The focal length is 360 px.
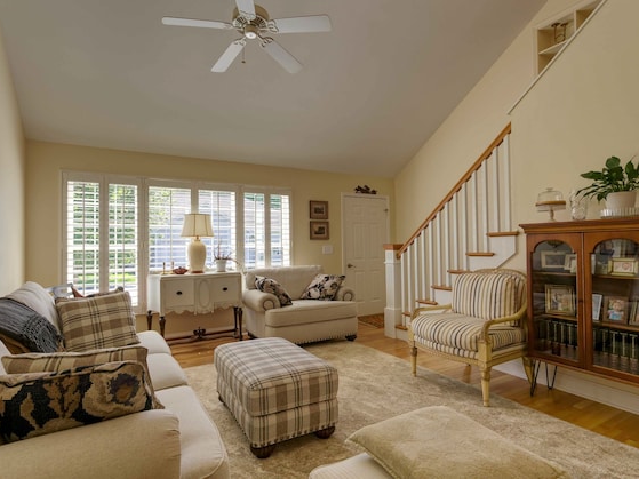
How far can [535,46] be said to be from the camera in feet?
13.3

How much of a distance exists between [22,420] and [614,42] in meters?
3.92

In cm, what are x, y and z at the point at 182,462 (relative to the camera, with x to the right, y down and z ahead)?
(-44, 71, 113)

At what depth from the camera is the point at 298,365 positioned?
2158 mm

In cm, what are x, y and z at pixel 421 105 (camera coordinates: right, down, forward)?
(136, -179, 482)

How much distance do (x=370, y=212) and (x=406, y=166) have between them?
96 centimetres

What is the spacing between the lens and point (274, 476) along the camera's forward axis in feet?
5.94

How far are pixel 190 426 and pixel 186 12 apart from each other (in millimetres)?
3125

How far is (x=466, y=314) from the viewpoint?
3.22 metres

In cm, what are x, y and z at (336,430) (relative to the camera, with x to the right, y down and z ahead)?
(11, 120, 224)

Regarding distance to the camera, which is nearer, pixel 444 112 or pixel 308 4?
pixel 308 4

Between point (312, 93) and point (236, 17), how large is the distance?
1.89 metres

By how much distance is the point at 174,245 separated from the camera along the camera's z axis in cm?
442

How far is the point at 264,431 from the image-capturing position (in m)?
1.94

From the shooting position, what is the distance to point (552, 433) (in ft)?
7.25

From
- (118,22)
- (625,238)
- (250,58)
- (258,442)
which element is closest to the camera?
(258,442)

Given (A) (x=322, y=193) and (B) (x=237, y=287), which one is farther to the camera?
(A) (x=322, y=193)

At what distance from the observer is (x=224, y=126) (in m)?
4.26

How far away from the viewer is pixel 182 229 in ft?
14.5

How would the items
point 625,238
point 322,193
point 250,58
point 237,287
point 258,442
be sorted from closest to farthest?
point 258,442 < point 625,238 < point 250,58 < point 237,287 < point 322,193

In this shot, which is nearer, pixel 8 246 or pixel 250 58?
pixel 8 246

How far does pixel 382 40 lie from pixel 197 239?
3.05 meters

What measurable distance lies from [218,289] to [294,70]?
2.63 meters
